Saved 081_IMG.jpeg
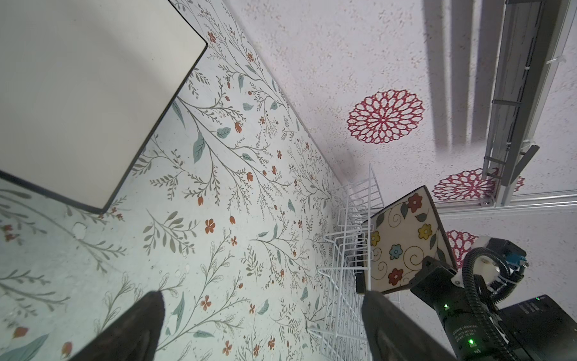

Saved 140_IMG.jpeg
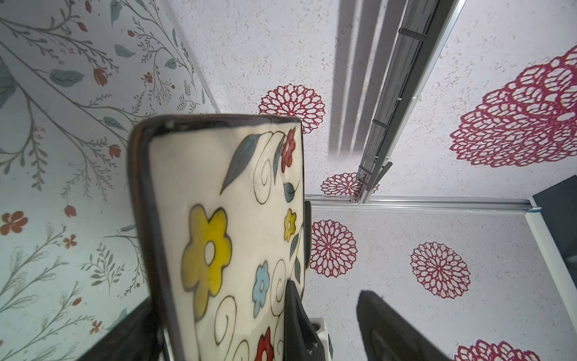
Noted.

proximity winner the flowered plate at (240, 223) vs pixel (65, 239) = The flowered plate at (240, 223)
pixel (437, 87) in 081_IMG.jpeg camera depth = 20 in
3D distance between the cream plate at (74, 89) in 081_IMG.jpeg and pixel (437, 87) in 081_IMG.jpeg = 24 in
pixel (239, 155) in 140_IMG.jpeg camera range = 4 in
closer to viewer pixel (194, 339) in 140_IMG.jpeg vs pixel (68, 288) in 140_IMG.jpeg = Pixel (194, 339) in 140_IMG.jpeg
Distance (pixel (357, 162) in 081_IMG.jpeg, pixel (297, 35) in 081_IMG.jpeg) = 16 in
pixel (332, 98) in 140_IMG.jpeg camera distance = 20 in
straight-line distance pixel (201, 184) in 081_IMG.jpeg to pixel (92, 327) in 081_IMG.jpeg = 6 in
